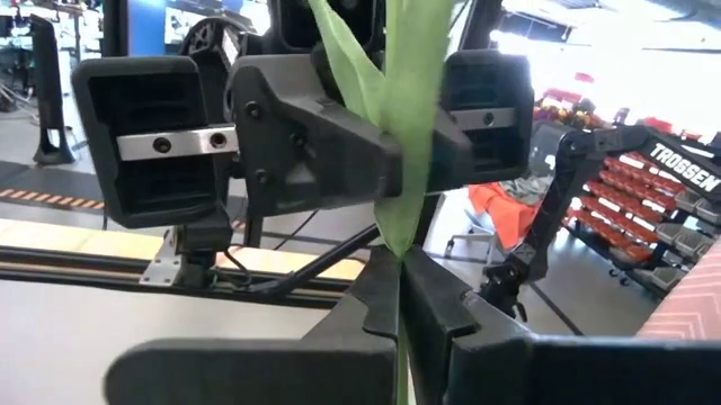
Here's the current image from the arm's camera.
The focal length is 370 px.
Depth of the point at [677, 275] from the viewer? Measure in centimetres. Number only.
283.2
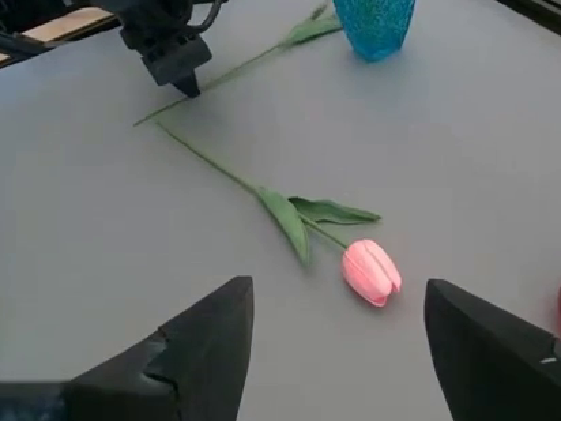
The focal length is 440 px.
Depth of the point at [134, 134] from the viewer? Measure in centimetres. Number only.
48.7
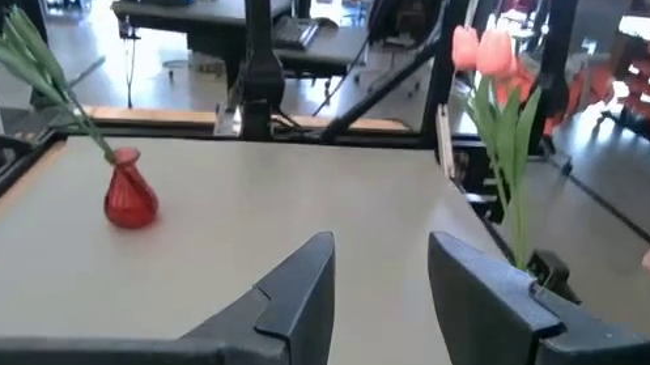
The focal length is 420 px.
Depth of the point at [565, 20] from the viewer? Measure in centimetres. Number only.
84.1
